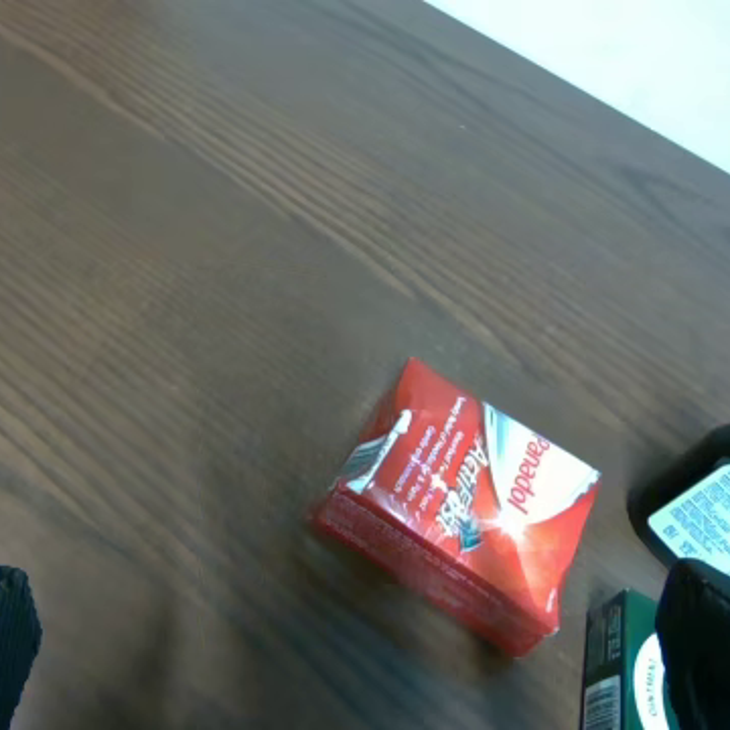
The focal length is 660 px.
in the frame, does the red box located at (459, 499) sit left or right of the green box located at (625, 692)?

left

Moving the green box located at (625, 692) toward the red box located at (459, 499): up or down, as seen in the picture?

up

